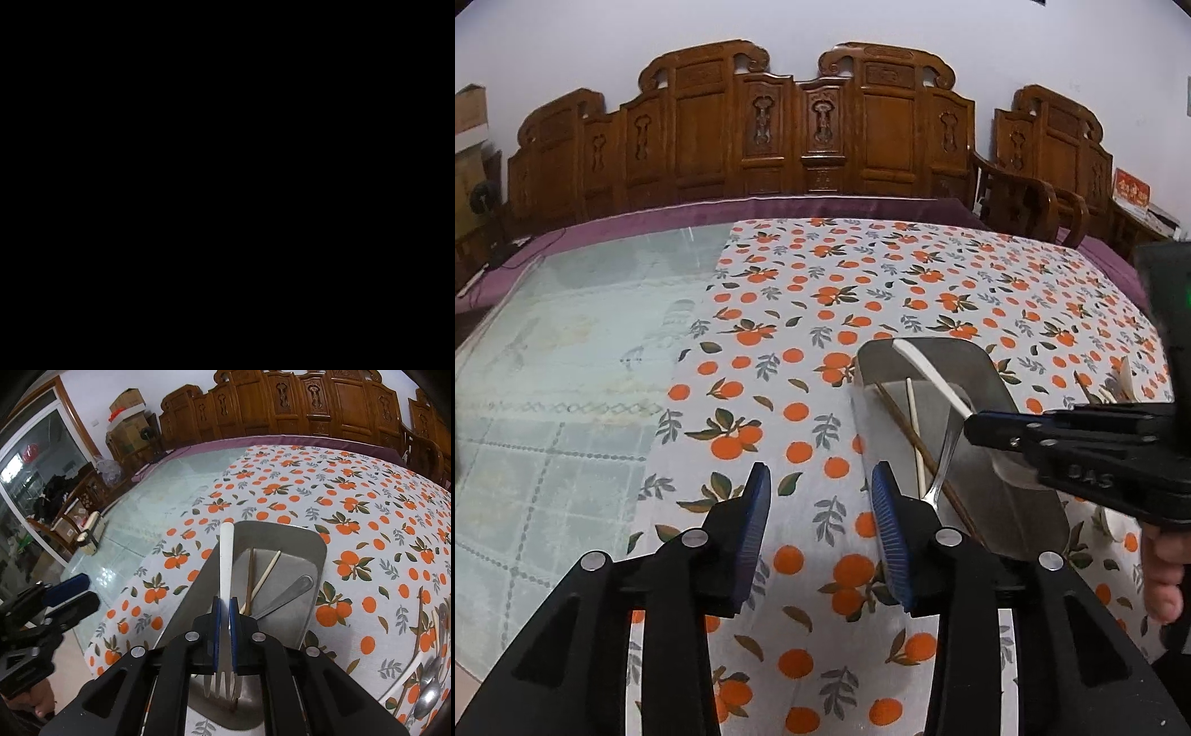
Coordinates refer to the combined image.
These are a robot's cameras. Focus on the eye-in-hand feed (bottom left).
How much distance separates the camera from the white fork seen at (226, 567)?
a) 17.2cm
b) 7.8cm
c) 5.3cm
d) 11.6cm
d
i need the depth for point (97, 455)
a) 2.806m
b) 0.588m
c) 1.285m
c
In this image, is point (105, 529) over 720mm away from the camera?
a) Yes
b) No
b
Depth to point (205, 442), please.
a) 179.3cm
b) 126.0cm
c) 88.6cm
b
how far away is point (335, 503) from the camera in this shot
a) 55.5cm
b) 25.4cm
b
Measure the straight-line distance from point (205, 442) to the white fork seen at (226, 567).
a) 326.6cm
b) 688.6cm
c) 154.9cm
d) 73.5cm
c
